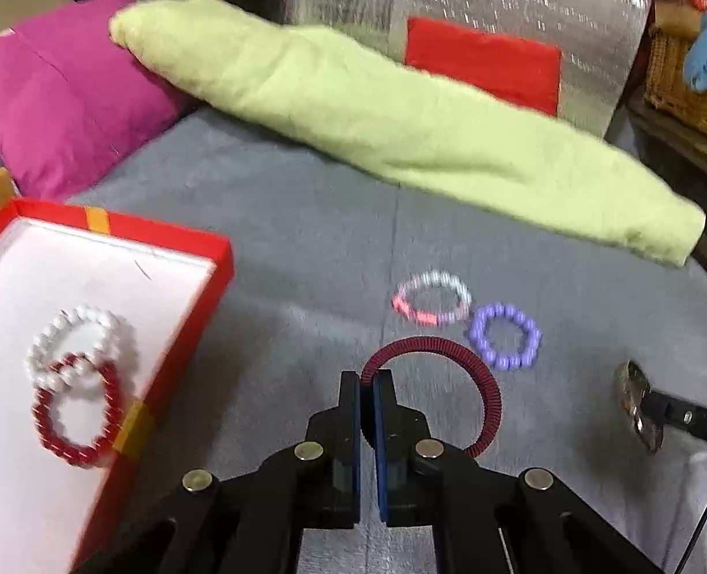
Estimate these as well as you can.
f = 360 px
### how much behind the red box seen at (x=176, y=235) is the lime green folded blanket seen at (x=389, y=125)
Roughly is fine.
by 13 cm

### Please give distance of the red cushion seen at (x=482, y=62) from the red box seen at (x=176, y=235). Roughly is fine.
The distance is about 81 cm.

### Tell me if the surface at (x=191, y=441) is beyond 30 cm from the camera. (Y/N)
N

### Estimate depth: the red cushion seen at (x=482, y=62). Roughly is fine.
Around 69 cm.

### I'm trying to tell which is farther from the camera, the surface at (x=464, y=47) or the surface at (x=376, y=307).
The surface at (x=464, y=47) sits farther back.

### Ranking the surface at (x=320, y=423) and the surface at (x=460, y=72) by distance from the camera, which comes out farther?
That's the surface at (x=460, y=72).

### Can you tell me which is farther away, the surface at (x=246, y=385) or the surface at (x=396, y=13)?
Farther: the surface at (x=396, y=13)

